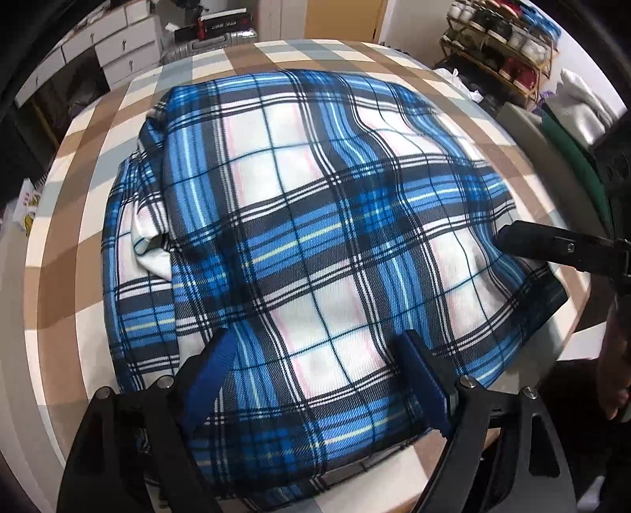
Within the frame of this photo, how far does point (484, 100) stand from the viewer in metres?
0.849

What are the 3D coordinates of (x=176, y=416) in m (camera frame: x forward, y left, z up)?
(0.056, 0.043, -0.044)

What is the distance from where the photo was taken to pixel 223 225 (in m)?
0.105

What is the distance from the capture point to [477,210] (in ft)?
0.430

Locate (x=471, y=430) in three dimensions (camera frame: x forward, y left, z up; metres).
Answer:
(0.045, -0.041, -0.042)

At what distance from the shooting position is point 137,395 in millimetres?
58

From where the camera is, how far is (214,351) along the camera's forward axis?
0.085m

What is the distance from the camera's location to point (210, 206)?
0.105 meters

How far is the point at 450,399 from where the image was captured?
2.42 inches

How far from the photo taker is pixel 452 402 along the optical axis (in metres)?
0.061
